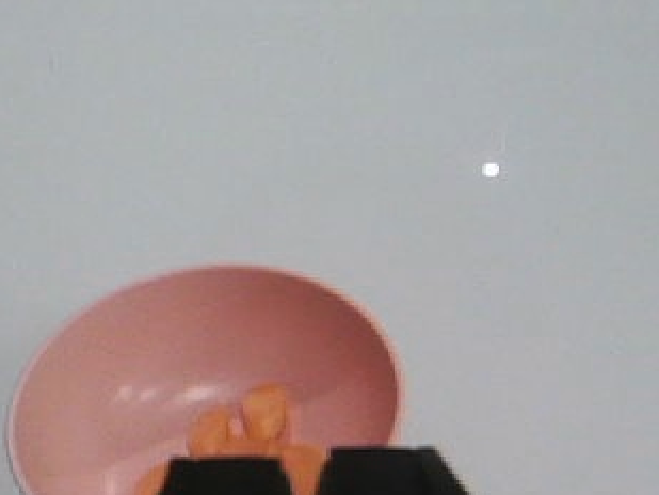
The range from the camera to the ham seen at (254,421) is 41 cm.
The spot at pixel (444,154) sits 56 cm from the camera.
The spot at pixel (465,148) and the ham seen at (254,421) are 22 cm apart.
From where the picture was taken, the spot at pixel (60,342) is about 39 cm away.
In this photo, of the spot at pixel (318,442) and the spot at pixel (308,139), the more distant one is the spot at pixel (308,139).
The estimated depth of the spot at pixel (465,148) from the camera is 56 cm.
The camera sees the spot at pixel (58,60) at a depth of 65 cm.
